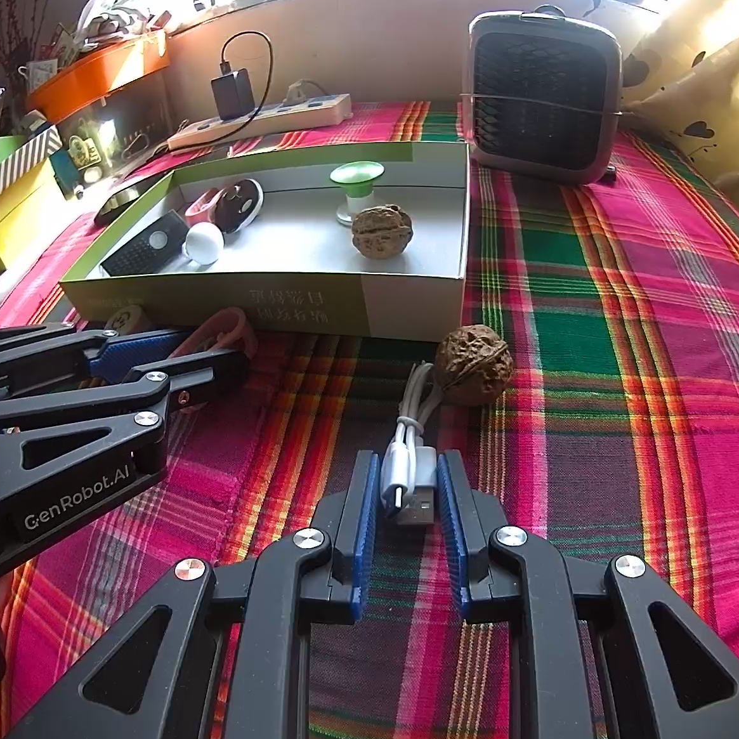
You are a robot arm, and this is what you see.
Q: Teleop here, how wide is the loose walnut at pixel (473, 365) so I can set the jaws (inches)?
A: roughly 1.1 in
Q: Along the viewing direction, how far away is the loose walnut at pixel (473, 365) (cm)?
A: roughly 12.7 cm
